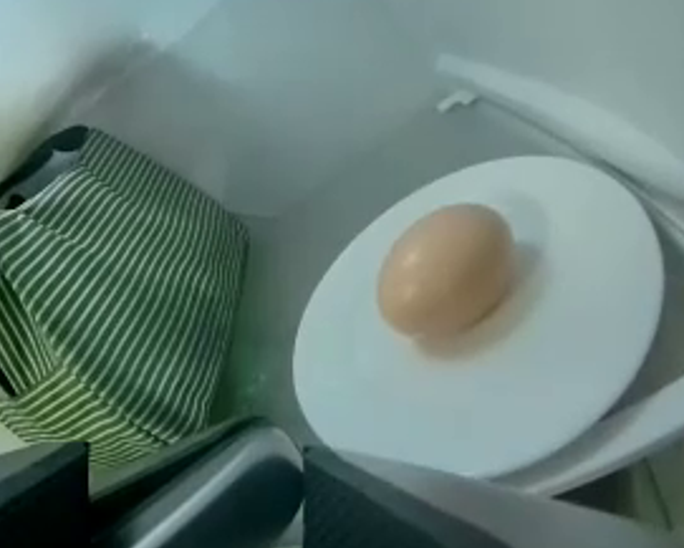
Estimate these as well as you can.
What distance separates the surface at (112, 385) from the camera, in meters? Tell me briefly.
Estimated at 0.164 m.
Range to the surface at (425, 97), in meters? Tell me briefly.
Somewhere near 0.325 m.
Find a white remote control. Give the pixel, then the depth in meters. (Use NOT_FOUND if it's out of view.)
NOT_FOUND
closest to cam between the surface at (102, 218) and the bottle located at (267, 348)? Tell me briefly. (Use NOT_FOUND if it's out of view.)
NOT_FOUND
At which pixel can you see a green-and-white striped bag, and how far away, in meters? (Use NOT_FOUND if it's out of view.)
(104, 299), 0.175 m
